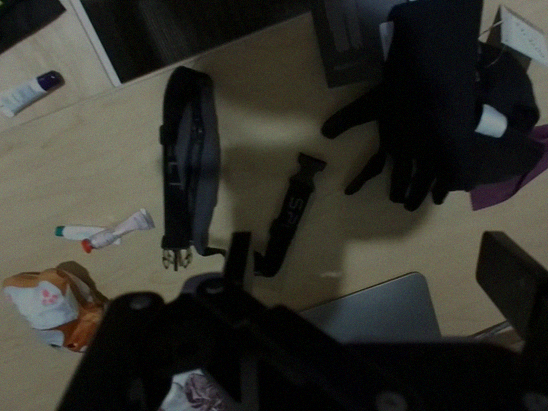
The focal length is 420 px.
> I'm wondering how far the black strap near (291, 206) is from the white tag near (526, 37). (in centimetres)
29.9
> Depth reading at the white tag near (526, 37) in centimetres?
41.0
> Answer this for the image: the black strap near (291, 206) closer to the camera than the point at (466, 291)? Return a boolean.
true
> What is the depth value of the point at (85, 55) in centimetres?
49.0
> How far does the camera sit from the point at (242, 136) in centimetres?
46.7
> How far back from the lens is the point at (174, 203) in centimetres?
47.8
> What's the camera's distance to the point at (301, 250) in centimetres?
54.0
